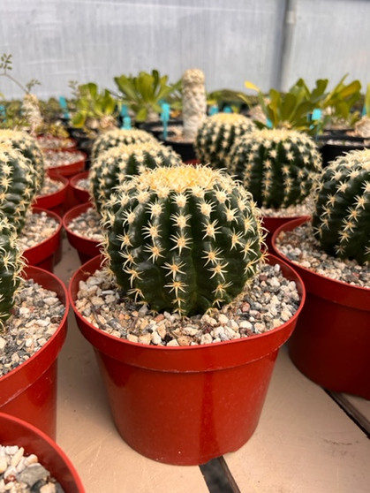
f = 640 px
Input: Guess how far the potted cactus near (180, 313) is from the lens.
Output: 42.9 cm
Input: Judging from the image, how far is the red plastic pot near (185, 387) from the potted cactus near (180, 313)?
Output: 4.9 cm
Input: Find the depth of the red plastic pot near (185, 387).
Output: 42.0 cm
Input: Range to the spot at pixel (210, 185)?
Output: 41.8 cm
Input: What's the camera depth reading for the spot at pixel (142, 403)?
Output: 43.4 cm
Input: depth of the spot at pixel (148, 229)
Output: 40.9 cm
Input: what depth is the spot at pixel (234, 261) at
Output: 42.3 cm
